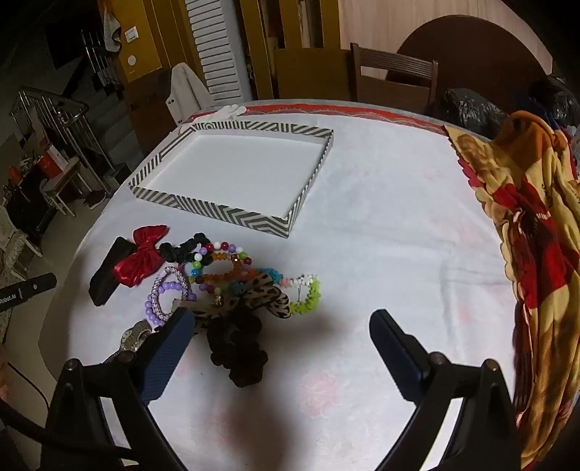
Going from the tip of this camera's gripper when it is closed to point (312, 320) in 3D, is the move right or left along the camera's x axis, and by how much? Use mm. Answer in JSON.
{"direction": "right", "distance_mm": 32}

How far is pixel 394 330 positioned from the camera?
0.084m

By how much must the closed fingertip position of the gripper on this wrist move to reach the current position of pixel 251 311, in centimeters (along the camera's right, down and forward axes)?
(-3.2, 3.0, 9.6)

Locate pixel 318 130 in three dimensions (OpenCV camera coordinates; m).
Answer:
(0.069, -0.210, 0.356)

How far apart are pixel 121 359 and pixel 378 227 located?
28.7 cm

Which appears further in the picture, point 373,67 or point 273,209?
point 373,67

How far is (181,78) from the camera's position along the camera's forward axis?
0.730 meters

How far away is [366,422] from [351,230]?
22.2cm

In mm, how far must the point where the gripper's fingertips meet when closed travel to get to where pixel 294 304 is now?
97

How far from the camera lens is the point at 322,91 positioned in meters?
0.809

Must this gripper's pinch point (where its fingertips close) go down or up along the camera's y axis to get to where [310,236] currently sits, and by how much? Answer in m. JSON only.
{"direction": "up", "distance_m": 0.051}

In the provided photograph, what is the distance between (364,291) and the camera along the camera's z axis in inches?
8.79

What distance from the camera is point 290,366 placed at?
191 millimetres

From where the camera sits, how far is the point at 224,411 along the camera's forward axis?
6.63 inches

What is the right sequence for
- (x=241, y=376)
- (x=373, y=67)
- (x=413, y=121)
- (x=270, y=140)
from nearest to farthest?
(x=241, y=376) → (x=270, y=140) → (x=413, y=121) → (x=373, y=67)

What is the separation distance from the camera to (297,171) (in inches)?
13.31

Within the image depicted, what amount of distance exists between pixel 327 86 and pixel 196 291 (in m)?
0.991

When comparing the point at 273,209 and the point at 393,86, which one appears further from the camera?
the point at 393,86

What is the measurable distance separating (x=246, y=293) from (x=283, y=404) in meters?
0.113

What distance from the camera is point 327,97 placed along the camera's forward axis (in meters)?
0.827

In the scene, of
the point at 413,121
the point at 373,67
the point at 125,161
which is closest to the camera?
the point at 413,121

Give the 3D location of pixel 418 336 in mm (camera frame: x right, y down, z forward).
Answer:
(146, 93, 187)

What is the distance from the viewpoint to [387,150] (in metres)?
0.361

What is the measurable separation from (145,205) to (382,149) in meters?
0.456

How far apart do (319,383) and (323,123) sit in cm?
48.6

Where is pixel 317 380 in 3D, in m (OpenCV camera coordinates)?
(0.035, 0.125, 0.180)

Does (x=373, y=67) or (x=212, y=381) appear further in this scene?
(x=373, y=67)
